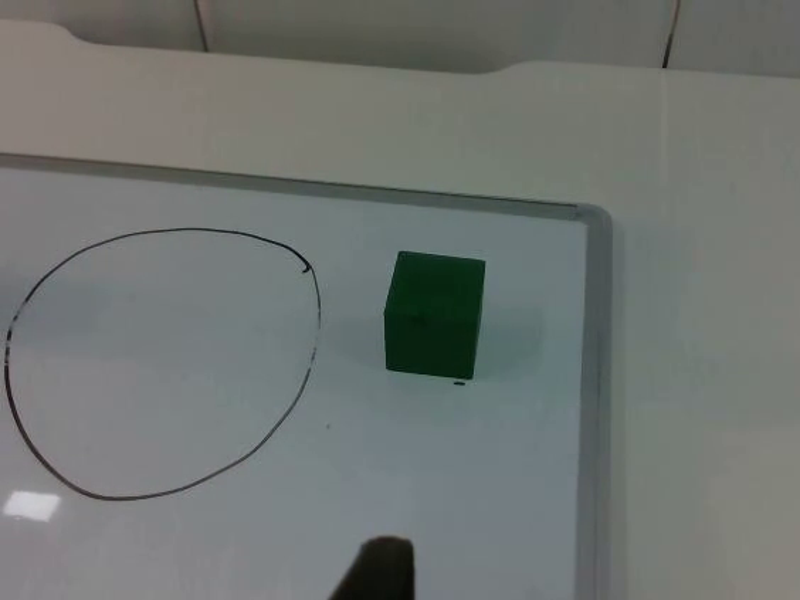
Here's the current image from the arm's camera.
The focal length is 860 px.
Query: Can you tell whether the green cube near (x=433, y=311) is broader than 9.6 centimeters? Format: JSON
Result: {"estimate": false}
